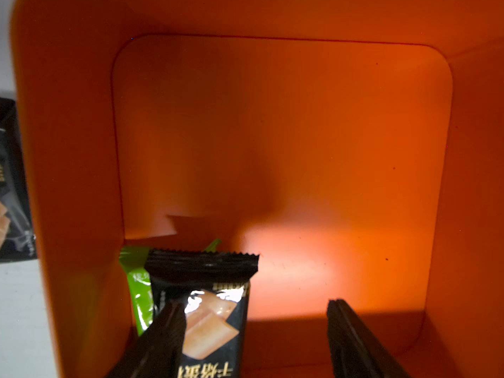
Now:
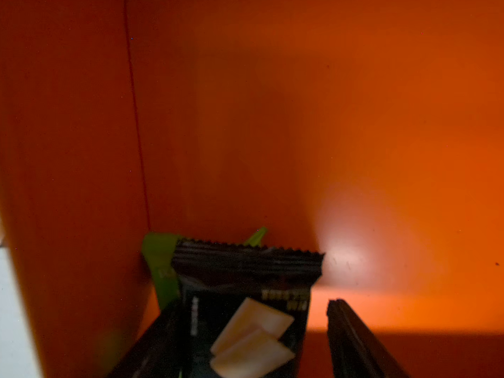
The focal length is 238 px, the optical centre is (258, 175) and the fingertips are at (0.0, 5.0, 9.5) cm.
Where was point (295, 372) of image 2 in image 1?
[241, 347]
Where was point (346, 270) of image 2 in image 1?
[282, 269]
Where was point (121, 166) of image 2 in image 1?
[105, 195]
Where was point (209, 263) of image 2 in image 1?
[174, 266]
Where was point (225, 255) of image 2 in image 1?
[187, 259]
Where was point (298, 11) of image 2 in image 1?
[240, 82]
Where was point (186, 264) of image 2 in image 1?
[156, 267]
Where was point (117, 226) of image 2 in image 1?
[102, 240]
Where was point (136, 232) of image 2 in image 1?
[115, 246]
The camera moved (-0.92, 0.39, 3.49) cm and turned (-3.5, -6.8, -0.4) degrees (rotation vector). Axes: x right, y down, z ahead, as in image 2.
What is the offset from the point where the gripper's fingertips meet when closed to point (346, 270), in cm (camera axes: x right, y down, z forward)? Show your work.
Same point in image 1: (282, 269)
Lens distortion: small
Corrected for the turn = (282, 269) rotated by (3.5, 6.8, 0.4) degrees = (310, 254)
Shift in x = 310 - 346 = -36 px
Pixels from centre = 310 - 258 = 52 px
Depth = (focal length × move right - pixels from centre × move ahead) / shift = (238 × (-0.92) - 52 × 3.49) / (-36) = (-218.96 - 181.48) / (-36) = -400.44 / (-36) = 11.1 cm
Right of the camera ≈ 4.1 cm
Down from the camera ≈ 4.2 cm
Offset = (right, down, depth) - fingertips = (4.1, 4.2, 11.1) - (0.0, 5.0, 9.5) = (4.1, -0.8, 1.6) cm
Between the fingers? no
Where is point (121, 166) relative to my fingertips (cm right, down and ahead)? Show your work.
Same point in image 1: (105, 195)
Lens distortion: small
Corrected for the turn = (105, 195) rotated by (3.5, 6.8, 0.4) degrees = (143, 179)
Shift in x = 143 - 121 = 22 px
Pixels from centre = 143 - 258 = -115 px
Depth = (focal length × move right - pixels from centre × move ahead) / shift = (238 × (-0.92) - (-115) × 3.49) / 22 = (-218.96 - (-401.35)) / 22 = 182.39 / 22 = 8.3 cm
Right of the camera = (x - centre x) × depth / focal length = (121 - 258) × 8.3 / 238 = -4.8 cm
Down from the camera = (y - centre y) × depth / focal length = (166 - 175) × 8.3 / 238 = -0.3 cm
Offset = (right, down, depth) - fingertips = (-4.8, -0.3, 8.3) - (0.0, 5.0, 9.5) = (-4.8, -5.3, -1.2) cm
Between the fingers? no
